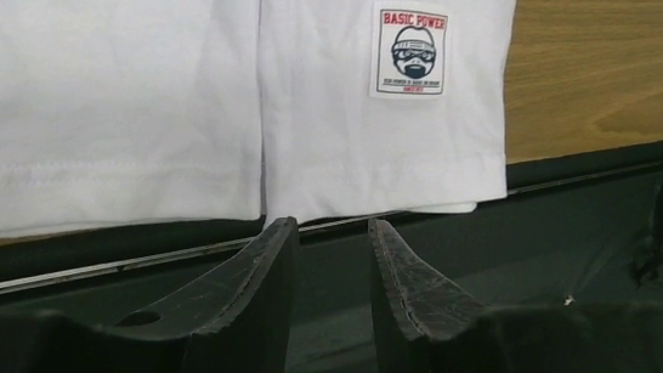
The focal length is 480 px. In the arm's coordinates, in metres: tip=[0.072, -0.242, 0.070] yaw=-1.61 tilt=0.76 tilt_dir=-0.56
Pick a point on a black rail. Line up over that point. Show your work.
Black rail: at (566, 209)
Going straight down, the gripper lands at: (274, 183)
Error right in the picture ~ 0.181 m
Error up in the picture ~ -0.038 m
Picture right, in the arm's axes = (cos(yaw), sin(yaw)) = (cos(-1.61), sin(-1.61)) = (-0.039, -0.999)
Picture up, in the arm's axes = (-sin(yaw), cos(yaw)) = (0.999, -0.039)
Move = error right * picture right + error up * picture up = 0.181 * (-0.039, -0.999) + (-0.038) * (0.999, -0.039) = (-0.045, -0.179) m
Goal = tip + move = (0.072, -0.242) + (-0.045, -0.179) = (0.027, -0.421) m
Length of the move = sqrt((-0.045)**2 + (-0.179)**2) = 0.185 m
Lined up to begin with (within 0.02 m)? 0.185 >= 0.02, so no
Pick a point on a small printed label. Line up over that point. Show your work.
Small printed label: at (408, 47)
Going straight down, the gripper lands at: (274, 183)
Error right in the picture ~ 0.063 m
Error up in the picture ~ 0.057 m
Picture right, in the arm's axes = (cos(yaw), sin(yaw)) = (cos(-1.61), sin(-1.61)) = (-0.039, -0.999)
Picture up, in the arm's axes = (-sin(yaw), cos(yaw)) = (0.999, -0.039)
Move = error right * picture right + error up * picture up = 0.063 * (-0.039, -0.999) + 0.057 * (0.999, -0.039) = (0.054, -0.065) m
Goal = tip + move = (0.072, -0.242) + (0.054, -0.065) = (0.126, -0.307) m
Length of the move = sqrt(0.054**2 + (-0.065)**2) = 0.085 m
Lined up to begin with (within 0.02 m)? 0.085 >= 0.02, so no
